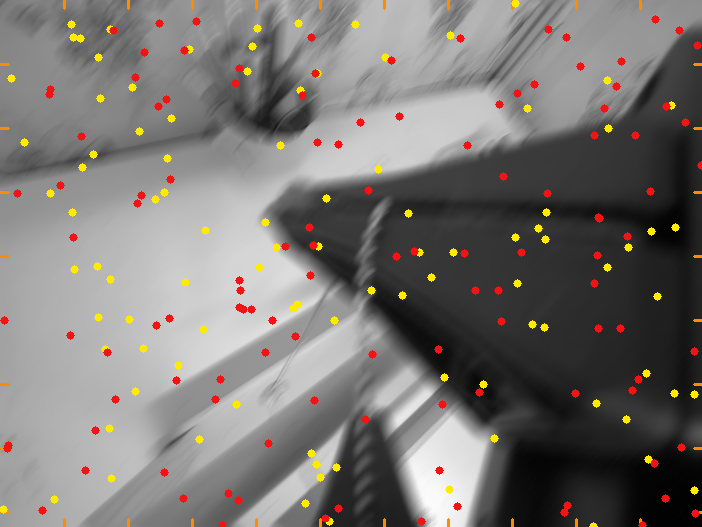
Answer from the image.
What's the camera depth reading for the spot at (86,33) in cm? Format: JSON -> {"answer_cm": 26.6}
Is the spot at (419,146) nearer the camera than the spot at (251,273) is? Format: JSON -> {"answer": false}
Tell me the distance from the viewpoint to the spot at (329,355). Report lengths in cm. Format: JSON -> {"answer_cm": 35.0}
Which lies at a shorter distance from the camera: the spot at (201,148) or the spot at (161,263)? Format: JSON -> {"answer": "spot at (161,263)"}
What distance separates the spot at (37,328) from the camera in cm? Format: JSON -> {"answer_cm": 28.8}
